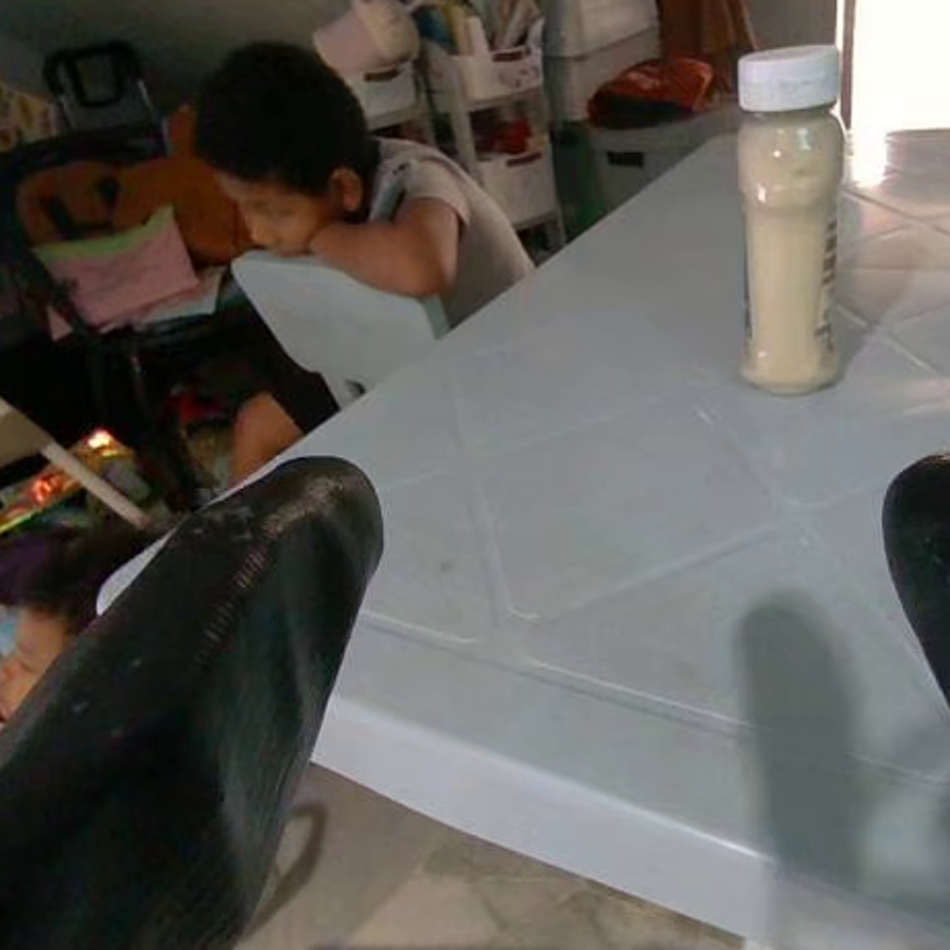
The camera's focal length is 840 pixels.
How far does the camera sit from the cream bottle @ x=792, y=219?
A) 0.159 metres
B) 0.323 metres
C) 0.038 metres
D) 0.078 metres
B
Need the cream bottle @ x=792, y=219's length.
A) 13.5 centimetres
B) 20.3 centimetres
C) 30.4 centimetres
A
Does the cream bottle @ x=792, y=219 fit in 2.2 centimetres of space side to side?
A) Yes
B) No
B
